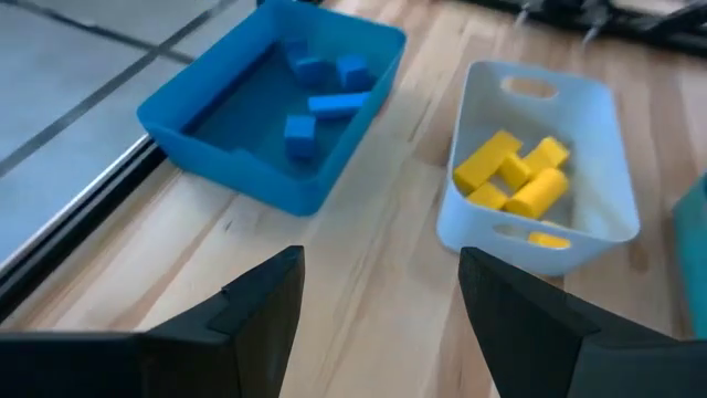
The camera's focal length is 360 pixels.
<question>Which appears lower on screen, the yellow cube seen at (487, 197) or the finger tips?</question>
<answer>The finger tips.</answer>
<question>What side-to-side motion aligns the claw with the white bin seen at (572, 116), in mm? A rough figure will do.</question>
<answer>Right by 220 mm.</answer>
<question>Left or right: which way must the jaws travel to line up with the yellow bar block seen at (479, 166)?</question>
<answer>Right.</answer>
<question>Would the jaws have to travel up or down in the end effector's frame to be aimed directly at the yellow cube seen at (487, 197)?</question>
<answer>Down.</answer>
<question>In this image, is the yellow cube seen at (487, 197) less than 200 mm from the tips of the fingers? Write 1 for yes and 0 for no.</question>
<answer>0</answer>
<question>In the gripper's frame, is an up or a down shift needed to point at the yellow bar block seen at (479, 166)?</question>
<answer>Down.</answer>
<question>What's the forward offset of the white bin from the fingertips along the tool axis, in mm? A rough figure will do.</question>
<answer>292 mm.</answer>
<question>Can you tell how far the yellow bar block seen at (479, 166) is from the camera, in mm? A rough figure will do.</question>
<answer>364 mm.</answer>
